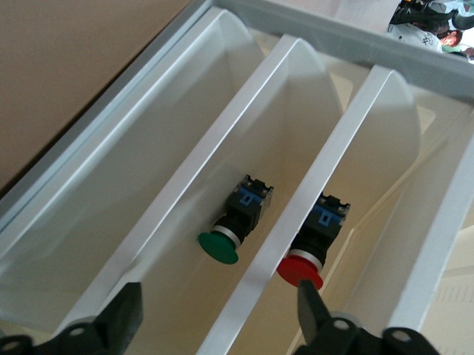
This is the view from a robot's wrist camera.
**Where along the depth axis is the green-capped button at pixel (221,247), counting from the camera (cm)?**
24.1

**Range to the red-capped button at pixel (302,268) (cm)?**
21.9

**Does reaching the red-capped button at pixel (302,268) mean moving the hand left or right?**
right

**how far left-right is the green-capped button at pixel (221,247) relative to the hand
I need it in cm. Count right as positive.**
-0.5

